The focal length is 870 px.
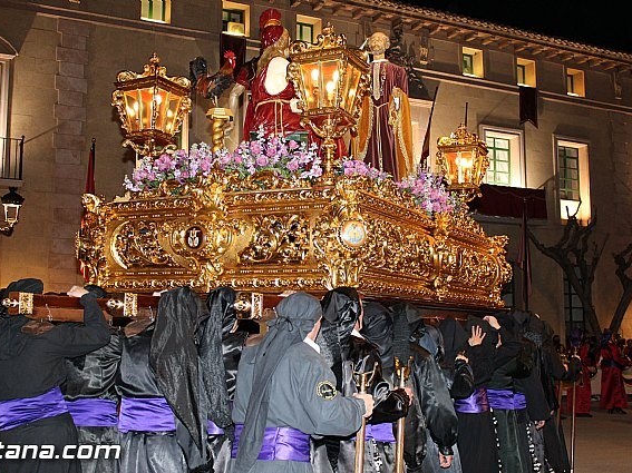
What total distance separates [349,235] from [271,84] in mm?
2640

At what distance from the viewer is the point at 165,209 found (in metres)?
7.70

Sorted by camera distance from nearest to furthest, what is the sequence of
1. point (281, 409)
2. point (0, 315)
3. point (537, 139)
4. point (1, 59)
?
point (281, 409)
point (0, 315)
point (1, 59)
point (537, 139)

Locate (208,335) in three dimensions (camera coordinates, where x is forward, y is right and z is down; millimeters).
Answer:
(5344, -658, 610)

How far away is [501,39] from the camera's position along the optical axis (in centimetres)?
2512

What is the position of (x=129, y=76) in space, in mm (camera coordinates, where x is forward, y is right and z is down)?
(8341, -1787, -1541)

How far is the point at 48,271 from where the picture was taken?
18.1m

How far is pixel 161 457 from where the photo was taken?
217 inches

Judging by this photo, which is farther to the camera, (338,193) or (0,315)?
(338,193)

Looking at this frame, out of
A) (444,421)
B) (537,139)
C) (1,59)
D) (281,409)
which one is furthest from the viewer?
(537,139)

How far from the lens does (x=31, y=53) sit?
61.6ft

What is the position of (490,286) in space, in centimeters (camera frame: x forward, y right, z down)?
(1057, 212, 61)

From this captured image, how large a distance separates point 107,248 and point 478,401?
3578mm

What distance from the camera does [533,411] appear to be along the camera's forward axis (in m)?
8.21

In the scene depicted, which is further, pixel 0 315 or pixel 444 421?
pixel 444 421

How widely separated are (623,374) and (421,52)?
34.3ft

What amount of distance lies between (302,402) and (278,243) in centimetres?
304

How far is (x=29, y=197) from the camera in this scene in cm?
1817

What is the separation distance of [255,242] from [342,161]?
40.1 inches

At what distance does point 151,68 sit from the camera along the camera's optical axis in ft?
27.6

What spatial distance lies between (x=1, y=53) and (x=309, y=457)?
1635 cm

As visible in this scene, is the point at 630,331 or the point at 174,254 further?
the point at 630,331

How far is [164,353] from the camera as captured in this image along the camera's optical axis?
517 cm
